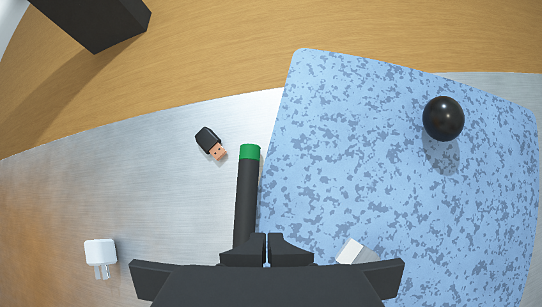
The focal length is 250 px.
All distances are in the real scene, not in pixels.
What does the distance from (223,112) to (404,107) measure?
173 millimetres

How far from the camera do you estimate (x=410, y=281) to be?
168 mm

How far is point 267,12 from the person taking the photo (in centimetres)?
107.1

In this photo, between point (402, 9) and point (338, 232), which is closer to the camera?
point (338, 232)

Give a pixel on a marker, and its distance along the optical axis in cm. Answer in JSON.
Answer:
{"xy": [246, 193], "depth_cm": 19.4}

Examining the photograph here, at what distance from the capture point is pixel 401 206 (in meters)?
0.186

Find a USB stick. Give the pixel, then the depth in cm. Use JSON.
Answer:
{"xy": [210, 142], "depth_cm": 22.1}

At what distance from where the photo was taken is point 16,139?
4.335 ft

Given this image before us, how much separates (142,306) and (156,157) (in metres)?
0.162

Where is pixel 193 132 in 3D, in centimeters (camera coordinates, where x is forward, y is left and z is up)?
(23.6, 7.7, 2.1)

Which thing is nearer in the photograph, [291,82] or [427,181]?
[427,181]

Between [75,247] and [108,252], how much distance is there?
0.089 metres

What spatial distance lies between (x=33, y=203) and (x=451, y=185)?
559 millimetres

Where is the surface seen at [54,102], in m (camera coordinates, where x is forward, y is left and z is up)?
(1.266, 1.541, 0.362)

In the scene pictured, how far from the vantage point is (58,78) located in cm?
133.1

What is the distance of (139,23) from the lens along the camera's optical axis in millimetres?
1128

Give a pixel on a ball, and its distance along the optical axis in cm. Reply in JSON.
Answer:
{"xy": [443, 118], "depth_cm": 16.1}

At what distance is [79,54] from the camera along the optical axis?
1331mm

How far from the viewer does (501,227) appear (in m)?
0.158

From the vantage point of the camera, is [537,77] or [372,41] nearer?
[537,77]

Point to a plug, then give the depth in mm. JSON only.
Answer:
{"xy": [355, 253], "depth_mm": 170}
